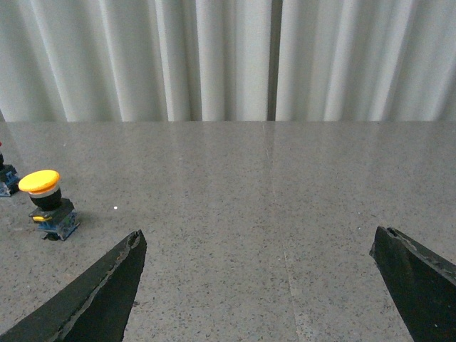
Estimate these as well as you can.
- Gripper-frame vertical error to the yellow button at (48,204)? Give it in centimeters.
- down: 11.4 cm
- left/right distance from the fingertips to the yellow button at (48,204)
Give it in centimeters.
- left: 20.7 cm
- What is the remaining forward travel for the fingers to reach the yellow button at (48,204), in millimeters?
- 175 mm
